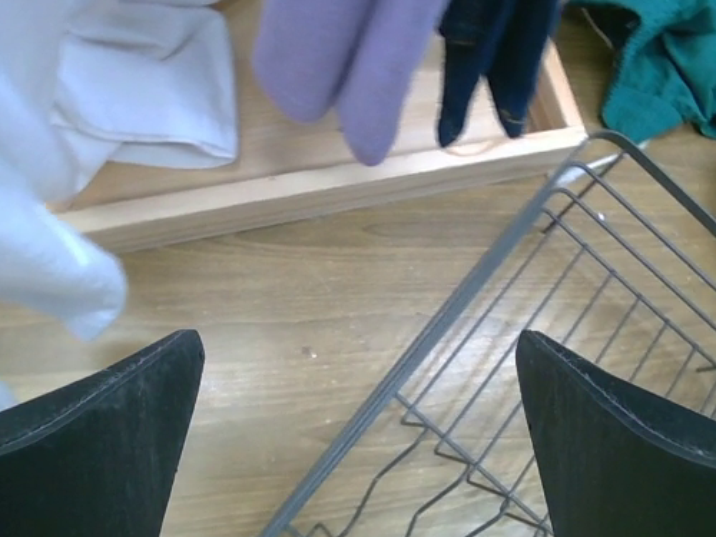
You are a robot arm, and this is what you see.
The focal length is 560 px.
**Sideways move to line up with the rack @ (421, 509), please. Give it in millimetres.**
Maybe 34 mm to the right.

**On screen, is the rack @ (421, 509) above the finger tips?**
No.

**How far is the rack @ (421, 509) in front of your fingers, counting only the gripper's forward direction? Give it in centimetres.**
Close to 4.2 cm.

